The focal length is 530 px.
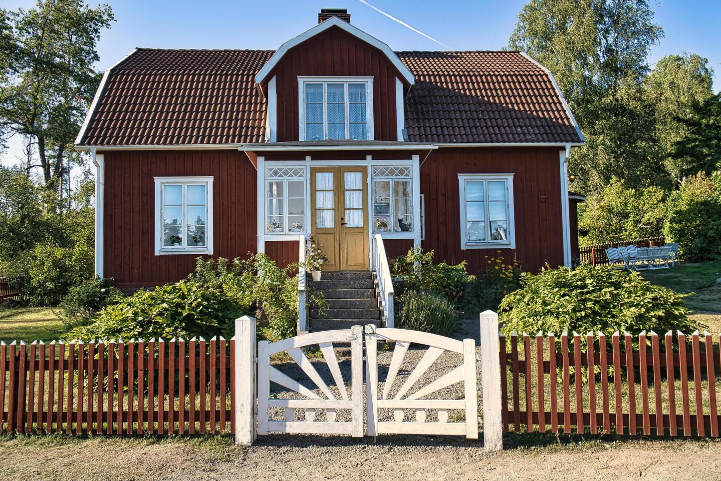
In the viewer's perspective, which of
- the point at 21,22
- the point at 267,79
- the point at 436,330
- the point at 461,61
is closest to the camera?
the point at 436,330

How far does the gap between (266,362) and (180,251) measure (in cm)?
874

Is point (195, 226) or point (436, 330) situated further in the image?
point (195, 226)

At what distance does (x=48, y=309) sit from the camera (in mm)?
14840

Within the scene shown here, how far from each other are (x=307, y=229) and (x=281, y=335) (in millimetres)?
3506

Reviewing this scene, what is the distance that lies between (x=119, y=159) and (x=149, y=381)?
9463 mm

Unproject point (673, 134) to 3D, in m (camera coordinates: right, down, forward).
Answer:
(20.16, -6.82, 33.83)

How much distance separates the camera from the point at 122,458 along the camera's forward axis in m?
4.60

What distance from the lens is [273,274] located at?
1002cm

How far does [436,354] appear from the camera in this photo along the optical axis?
485 cm

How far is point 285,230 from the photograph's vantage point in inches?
481

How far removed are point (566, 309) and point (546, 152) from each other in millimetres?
8121

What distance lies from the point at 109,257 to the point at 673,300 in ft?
38.7

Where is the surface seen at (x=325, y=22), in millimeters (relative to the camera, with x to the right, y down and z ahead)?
(-868, -5332, 12888)

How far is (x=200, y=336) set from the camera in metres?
5.51

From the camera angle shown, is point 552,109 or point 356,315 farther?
point 552,109

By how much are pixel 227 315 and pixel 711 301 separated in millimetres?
11265

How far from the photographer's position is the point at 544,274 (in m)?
7.32

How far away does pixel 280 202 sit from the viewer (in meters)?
12.3

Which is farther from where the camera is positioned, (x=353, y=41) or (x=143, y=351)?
(x=353, y=41)

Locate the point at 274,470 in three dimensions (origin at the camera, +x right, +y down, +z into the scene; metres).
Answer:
(-0.72, 1.92, 4.39)

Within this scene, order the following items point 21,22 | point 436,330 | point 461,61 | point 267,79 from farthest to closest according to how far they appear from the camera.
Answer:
point 21,22 → point 461,61 → point 267,79 → point 436,330

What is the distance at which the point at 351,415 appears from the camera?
5.05 meters
